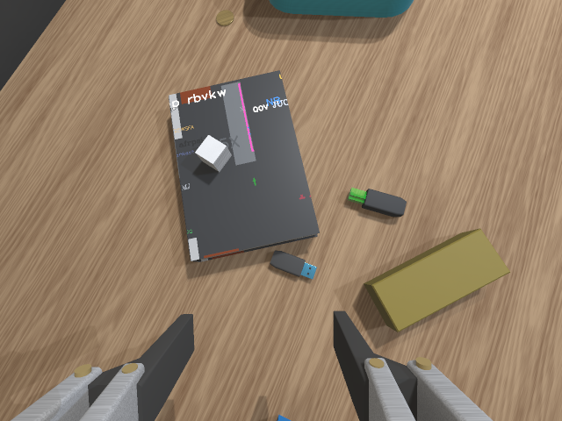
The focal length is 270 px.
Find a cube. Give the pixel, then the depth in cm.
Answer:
(213, 153), 24.0 cm

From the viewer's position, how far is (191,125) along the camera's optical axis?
27.0 cm

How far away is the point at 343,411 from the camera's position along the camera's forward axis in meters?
0.231

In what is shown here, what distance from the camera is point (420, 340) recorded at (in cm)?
23.9

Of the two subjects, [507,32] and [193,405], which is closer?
[193,405]

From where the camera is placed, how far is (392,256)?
256 mm

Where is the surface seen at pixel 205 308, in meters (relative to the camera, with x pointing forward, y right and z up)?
(0.255, -0.071, -0.092)

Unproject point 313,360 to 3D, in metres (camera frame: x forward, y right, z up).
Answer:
(0.241, 0.029, -0.132)

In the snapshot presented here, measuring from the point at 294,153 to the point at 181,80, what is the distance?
167 mm

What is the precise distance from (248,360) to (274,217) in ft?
0.423

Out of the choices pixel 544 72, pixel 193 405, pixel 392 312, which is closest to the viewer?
pixel 392 312

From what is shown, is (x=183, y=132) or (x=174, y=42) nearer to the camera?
(x=183, y=132)

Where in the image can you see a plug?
(292, 265)

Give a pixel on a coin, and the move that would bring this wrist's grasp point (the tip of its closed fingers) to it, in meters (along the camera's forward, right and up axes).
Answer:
[225, 17], offset (0.190, -0.058, 0.288)

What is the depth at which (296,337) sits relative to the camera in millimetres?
245

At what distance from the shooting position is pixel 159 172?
288mm

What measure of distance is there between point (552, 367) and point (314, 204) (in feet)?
0.792

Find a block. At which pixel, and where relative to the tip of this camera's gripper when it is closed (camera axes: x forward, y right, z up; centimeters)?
(435,279), offset (8.7, 13.4, 0.4)

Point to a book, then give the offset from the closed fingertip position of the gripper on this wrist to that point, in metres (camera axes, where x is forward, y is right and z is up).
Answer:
(252, 174), offset (0.120, -0.018, 0.093)

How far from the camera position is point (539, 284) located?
24.3 centimetres

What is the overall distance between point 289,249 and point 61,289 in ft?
0.741

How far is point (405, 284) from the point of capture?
0.727 ft
